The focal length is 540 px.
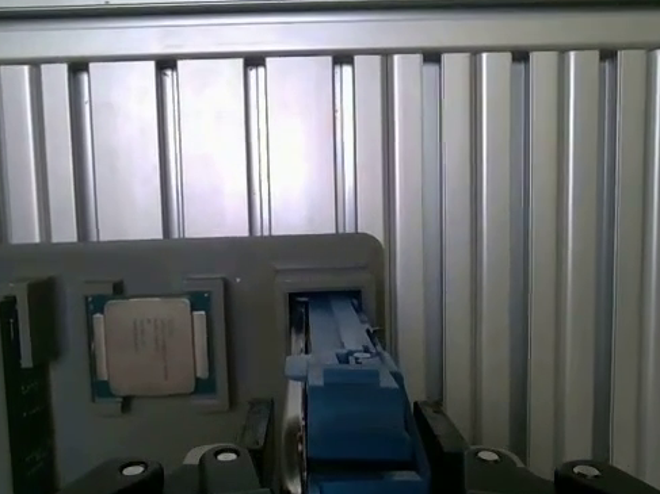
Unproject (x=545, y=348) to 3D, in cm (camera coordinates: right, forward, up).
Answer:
(10.0, 25.2, -4.7)

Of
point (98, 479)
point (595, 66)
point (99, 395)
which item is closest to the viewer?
point (98, 479)

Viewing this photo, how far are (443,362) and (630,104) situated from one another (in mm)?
144

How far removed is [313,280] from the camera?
21.8cm

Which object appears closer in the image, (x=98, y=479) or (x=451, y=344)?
(x=98, y=479)

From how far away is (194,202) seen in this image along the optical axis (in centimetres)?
23.7

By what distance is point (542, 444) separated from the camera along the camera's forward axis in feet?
0.837

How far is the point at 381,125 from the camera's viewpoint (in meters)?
0.241

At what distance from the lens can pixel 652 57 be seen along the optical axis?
0.248 metres

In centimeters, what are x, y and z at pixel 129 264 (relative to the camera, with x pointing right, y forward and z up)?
(-8.7, 22.8, -0.8)

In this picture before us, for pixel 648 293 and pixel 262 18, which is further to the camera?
pixel 648 293

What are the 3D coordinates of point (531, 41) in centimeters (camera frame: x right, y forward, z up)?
(8.9, 24.2, 9.1)

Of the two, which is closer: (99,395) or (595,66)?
(99,395)

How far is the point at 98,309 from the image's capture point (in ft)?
0.725

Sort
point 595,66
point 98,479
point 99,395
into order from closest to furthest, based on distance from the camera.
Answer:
point 98,479, point 99,395, point 595,66

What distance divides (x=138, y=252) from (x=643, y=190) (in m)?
0.230

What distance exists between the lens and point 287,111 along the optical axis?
23.8cm

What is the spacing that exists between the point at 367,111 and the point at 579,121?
0.096 m

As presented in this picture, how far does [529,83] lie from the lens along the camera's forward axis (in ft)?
0.804

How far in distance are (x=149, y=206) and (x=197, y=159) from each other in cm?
3.0

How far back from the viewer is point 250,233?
9.46 inches

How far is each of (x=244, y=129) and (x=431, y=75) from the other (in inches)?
3.43

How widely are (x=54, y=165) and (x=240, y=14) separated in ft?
0.349
